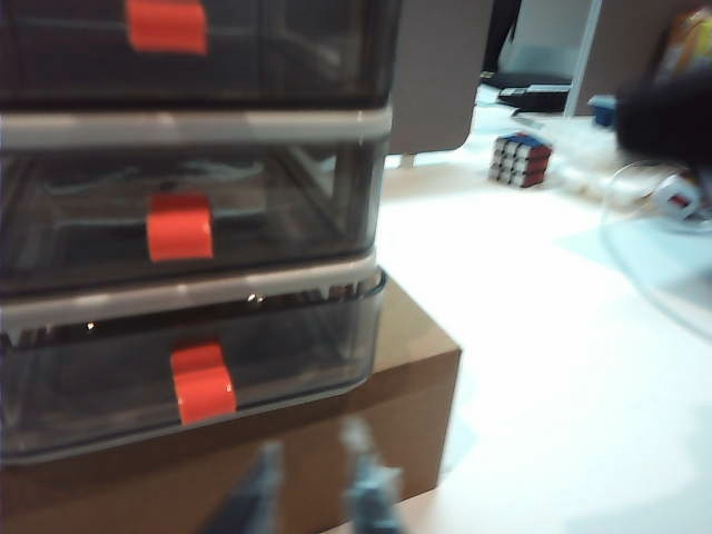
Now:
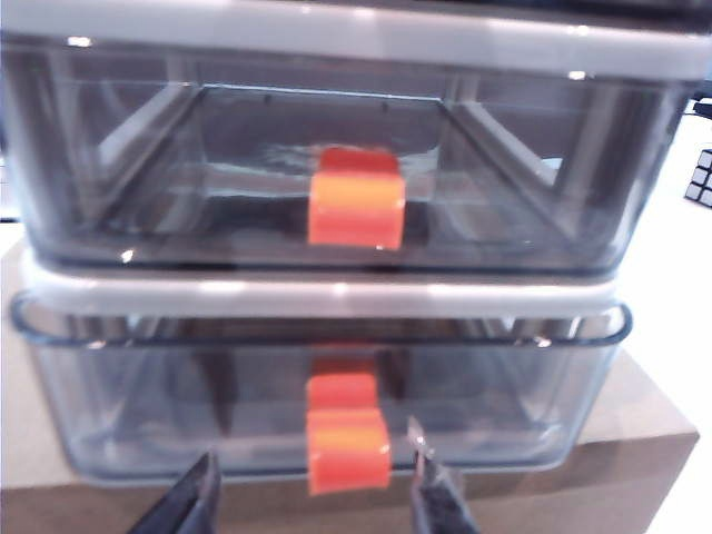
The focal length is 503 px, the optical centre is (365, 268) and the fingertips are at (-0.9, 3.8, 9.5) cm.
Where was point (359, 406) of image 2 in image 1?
[210, 366]
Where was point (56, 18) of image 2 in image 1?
out of view
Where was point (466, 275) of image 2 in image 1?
[273, 266]
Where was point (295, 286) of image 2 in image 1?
[147, 291]
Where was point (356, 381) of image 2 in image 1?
[206, 350]
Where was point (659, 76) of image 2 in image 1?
[355, 138]
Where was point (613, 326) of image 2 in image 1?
[376, 284]
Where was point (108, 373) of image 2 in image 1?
[6, 380]
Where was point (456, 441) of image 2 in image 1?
[292, 381]
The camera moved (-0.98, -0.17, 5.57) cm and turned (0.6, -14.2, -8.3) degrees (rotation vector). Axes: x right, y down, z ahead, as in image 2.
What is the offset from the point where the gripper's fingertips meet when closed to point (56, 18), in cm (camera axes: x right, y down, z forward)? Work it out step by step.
Match in image 1: out of view, so can't triangulate
Depth by eye ≈ 8.0 cm
Right of the camera = (x − centre x) × depth ÷ focal length = (56 − 365) × 8.0 ÷ 503 = -4.9 cm
Down from the camera = (y − centre y) × depth ÷ focal length = (18 − 268) × 8.0 ÷ 503 = -4.0 cm
From the fingertips = (right, down, depth) − fingertips = (-4.9, -4.0, 8.0) − (-0.9, 3.8, 9.5) = (-4.0, -7.8, -1.5) cm
Would closing now pinch that exact spot? no
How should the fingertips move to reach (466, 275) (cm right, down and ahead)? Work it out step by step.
Match in image 1: (273, 266)
Lens distortion: small
With the camera's turn undone = (273, 266) rotated by (-0.6, 14.2, 8.3) degrees = (399, 267)
Shift in x = 399 − 466 = -67 px
Pixels from centre = 399 − 365 = 34 px
Depth = (focal length × move right − pixels from centre × move ahead) ÷ shift = (503 × (-0.98) − 34 × 5.57) ÷ (-67) = (-492.94 − 189.38) ÷ (-67) = -682.32 ÷ (-67) = 10.2 cm
Right of the camera = (x − centre x) × depth ÷ focal length = (466 − 365) × 10.2 ÷ 503 = 2.0 cm
Down from the camera = (y − centre y) × depth ÷ focal length = (275 − 268) × 10.2 ÷ 503 = 0.1 cm
From the fingertips = (right, down, depth) − fingertips = (2.0, 0.1, 10.2) − (-0.9, 3.8, 9.5) = (2.9, -3.7, 0.7) cm
Would closing now pinch that exact spot? no
